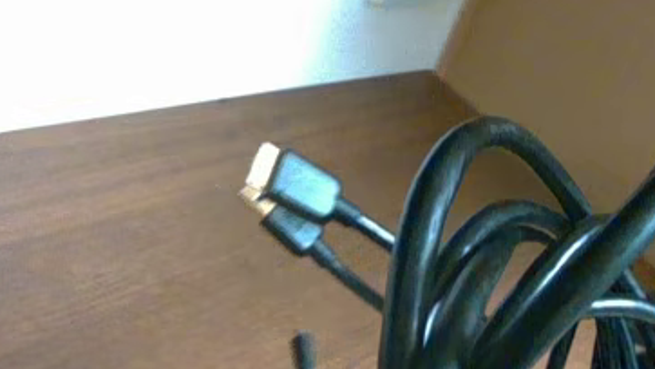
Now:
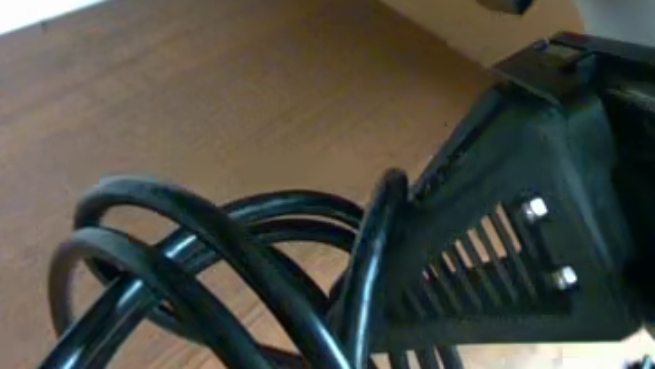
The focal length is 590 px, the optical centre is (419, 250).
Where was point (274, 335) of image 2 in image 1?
out of view
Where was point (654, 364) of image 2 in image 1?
out of view
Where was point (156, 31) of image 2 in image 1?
[308, 123]
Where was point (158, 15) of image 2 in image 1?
[313, 110]
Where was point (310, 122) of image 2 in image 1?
hidden
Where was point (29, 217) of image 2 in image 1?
[174, 254]
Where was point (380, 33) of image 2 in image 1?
[497, 159]
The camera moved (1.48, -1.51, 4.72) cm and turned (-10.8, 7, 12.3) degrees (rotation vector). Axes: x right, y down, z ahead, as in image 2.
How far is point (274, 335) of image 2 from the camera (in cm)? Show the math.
Match in image 1: out of view, so can't triangulate
Estimated depth ≈ 50.0 cm
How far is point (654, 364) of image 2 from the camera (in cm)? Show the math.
Match in image 1: out of view, so can't triangulate
Estimated depth ≈ 60.7 cm
